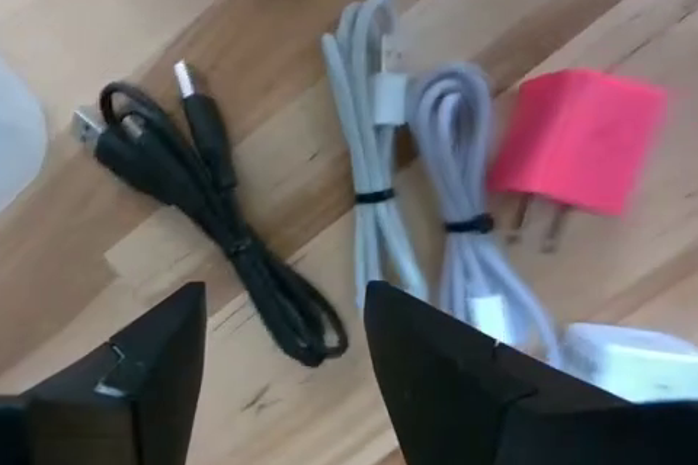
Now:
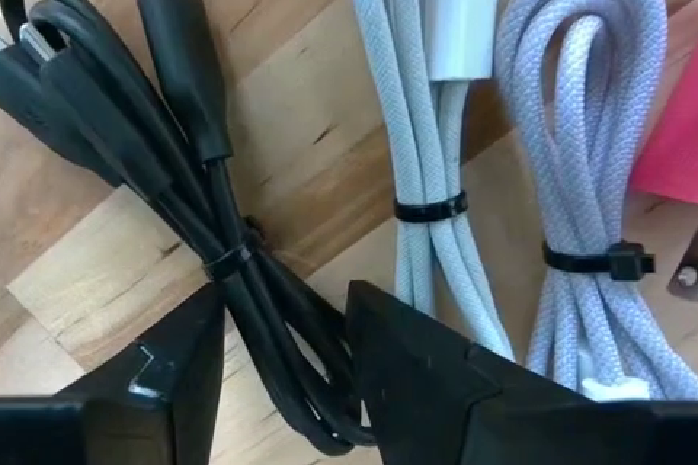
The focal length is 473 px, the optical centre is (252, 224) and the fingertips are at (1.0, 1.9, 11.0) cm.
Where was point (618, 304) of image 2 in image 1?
[482, 249]
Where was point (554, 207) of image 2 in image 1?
[445, 196]
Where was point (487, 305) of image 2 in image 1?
[410, 257]
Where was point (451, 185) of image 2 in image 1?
[385, 182]
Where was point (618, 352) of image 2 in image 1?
[485, 279]
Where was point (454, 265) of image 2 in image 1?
[389, 231]
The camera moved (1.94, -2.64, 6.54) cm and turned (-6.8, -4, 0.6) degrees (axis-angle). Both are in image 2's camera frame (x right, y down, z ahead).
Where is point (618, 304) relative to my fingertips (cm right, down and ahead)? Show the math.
Match in image 1: (482, 249)
Lens distortion: small
Without the rotation = (482, 249) rotated by (6.8, 4, -0.6) degrees = (525, 190)
Disparity in y = 190 - 304 = -114 px
Pixels from centre = 190 - 224 = -34 px
Depth = (focal length · move down - pixels from centre · move ahead) / disparity = (473 · (-2.64) - (-34) · 6.54) / (-114) = (-1248.72 - (-222.36)) / (-114) = -1026.36 / (-114) = 9.0 cm
Right of the camera = (x - centre x) · depth / focal length = (618 - 252) · 9.0 / 473 = 7.0 cm
Down from the camera = (y - centre y) · depth / focal length = (304 - 224) · 9.0 / 473 = 1.5 cm
Offset = (right, down, depth) - fingertips = (7.0, 1.5, 9.0) - (1.0, 1.9, 11.0) = (6.0, -0.4, -2.0) cm
Would closing now pinch that exact spot? no
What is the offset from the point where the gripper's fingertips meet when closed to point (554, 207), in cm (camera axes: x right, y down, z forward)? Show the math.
Match in image 1: (445, 196)
Lens distortion: small
Without the rotation = (445, 196) rotated by (6.8, 4, -0.6) degrees = (487, 135)
Disparity in y = 135 - 207 = -72 px
Pixels from centre = 135 - 224 = -89 px
Depth = (focal length · move down - pixels from centre · move ahead) / disparity = (473 · (-2.64) - (-89) · 6.54) / (-72) = (-1248.72 - (-582.06)) / (-72) = -666.66 / (-72) = 9.3 cm
Right of the camera = (x - centre x) · depth / focal length = (554 - 252) · 9.3 / 473 = 5.9 cm
Down from the camera = (y - centre y) · depth / focal length = (207 - 224) · 9.3 / 473 = -0.3 cm
Offset = (right, down, depth) - fingertips = (5.9, -0.3, 9.3) - (1.0, 1.9, 11.0) = (4.9, -2.2, -1.7) cm
Would closing now pinch that exact spot? no
